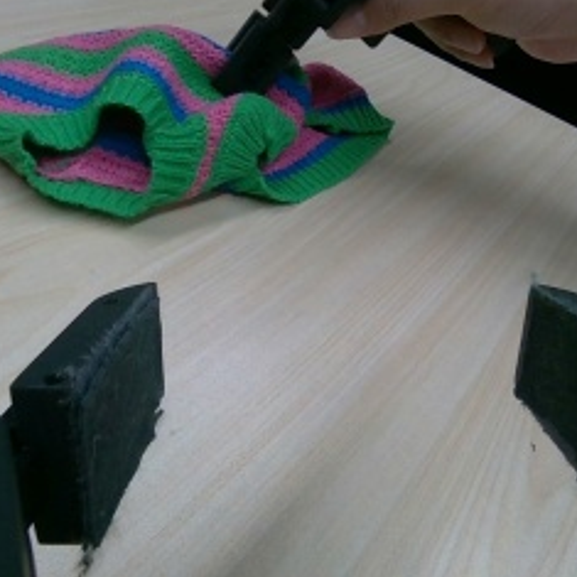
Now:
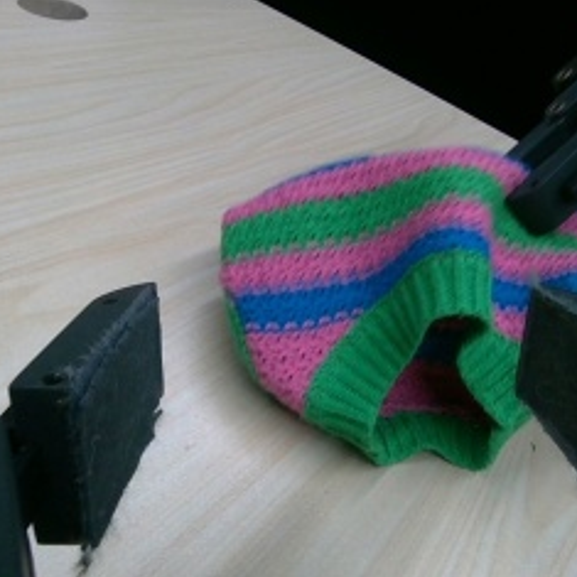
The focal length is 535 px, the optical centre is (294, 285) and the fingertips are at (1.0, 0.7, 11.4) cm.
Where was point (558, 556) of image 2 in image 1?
[562, 528]
